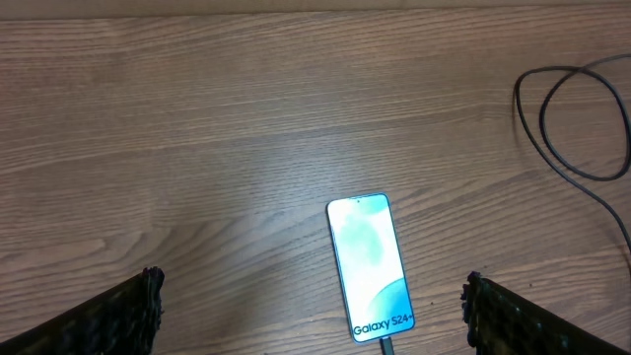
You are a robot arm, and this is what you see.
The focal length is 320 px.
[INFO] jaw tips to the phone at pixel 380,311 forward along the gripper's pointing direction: 18.3 cm.
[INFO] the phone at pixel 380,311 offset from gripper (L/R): Right 7.1 cm.
